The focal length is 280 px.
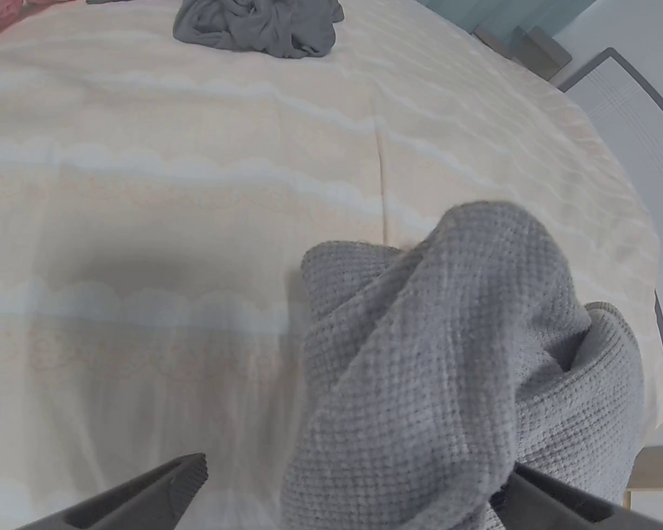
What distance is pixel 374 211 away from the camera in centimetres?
17.2

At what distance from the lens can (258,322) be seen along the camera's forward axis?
114 millimetres

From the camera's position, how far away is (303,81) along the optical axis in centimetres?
20.9

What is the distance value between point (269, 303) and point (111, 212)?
3.34 inches

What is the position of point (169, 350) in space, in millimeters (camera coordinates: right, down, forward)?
(-62, 30, 95)

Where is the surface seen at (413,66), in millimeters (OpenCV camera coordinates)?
(108, -275, 342)

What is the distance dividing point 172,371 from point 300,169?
125 mm

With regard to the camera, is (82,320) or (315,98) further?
(315,98)

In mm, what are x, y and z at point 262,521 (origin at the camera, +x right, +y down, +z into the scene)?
(-27, 95, 77)

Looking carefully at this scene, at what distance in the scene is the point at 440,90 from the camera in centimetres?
33.4

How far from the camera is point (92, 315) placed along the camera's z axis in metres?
0.088

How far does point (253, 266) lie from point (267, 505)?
0.330 ft

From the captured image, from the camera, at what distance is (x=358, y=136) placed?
200 millimetres

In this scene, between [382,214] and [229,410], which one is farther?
[382,214]

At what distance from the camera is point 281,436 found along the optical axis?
0.315 ft

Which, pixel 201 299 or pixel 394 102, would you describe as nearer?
pixel 201 299

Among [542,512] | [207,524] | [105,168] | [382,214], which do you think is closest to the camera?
[542,512]

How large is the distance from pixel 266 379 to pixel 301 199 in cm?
9.5

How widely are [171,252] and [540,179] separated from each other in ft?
1.564

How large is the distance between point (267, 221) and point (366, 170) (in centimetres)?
8.3

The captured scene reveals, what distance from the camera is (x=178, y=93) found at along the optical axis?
15.5 centimetres

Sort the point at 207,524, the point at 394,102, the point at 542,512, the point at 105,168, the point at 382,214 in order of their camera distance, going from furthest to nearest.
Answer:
the point at 394,102, the point at 382,214, the point at 105,168, the point at 207,524, the point at 542,512

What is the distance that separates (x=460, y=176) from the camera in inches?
9.43
